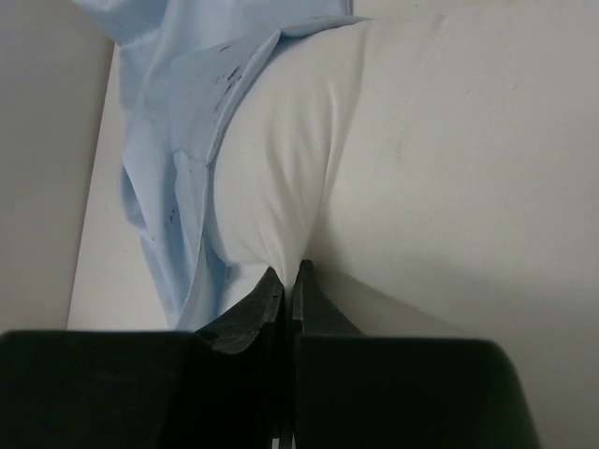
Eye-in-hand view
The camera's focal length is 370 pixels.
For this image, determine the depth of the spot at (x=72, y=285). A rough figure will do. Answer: approximately 0.55 meters
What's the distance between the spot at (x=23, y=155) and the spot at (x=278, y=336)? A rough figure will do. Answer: approximately 0.52 meters
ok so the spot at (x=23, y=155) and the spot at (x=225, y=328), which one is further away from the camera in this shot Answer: the spot at (x=23, y=155)
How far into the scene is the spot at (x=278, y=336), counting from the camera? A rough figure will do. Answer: approximately 0.08 meters
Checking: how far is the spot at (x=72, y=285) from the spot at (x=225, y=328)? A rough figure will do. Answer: approximately 0.59 meters
